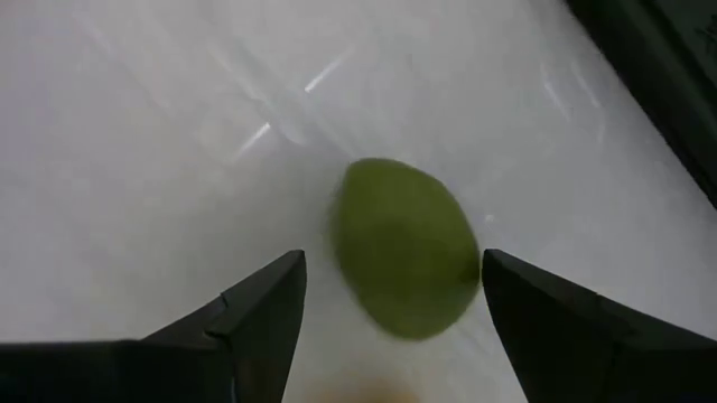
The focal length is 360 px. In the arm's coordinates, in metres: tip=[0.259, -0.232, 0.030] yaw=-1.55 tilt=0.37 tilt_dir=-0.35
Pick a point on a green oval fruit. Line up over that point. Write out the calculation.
Green oval fruit: at (406, 246)
Where the gripper would land: (393, 263)
Error right in the image ~ 0.004 m
Error up in the image ~ 0.005 m
Image right, in the arm's axes = (cos(yaw), sin(yaw)) = (cos(-1.55), sin(-1.55)) = (0.021, -1.000)
Image up, in the arm's axes = (-sin(yaw), cos(yaw)) = (1.000, 0.021)
Move = error right * image right + error up * image up = 0.004 * (0.021, -1.000) + 0.005 * (1.000, 0.021) = (0.005, -0.004) m
Target = tip + move = (0.259, -0.232) + (0.005, -0.004) = (0.264, -0.236) m
Distance to move = sqrt(0.005**2 + (-0.004)**2) = 0.006 m
Lined up to begin with (within 0.02 m)? 0.006 < 0.02, so yes
